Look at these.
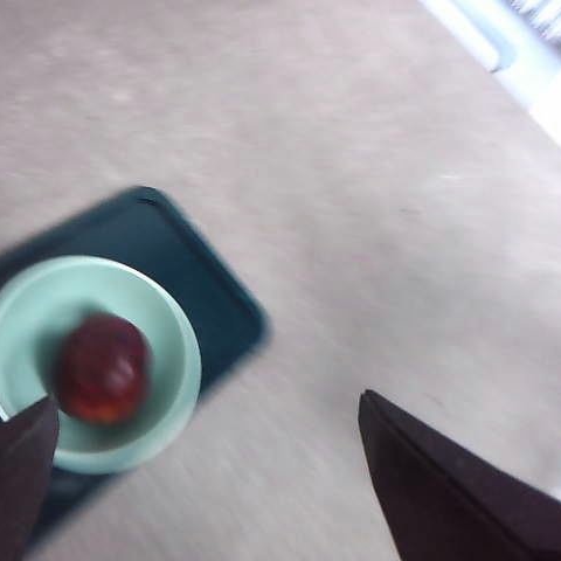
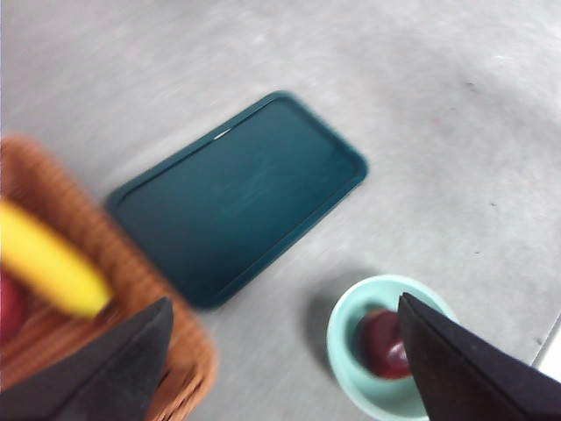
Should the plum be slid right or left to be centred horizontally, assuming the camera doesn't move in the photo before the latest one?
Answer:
Right
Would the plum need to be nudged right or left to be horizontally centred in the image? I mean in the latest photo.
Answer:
Left
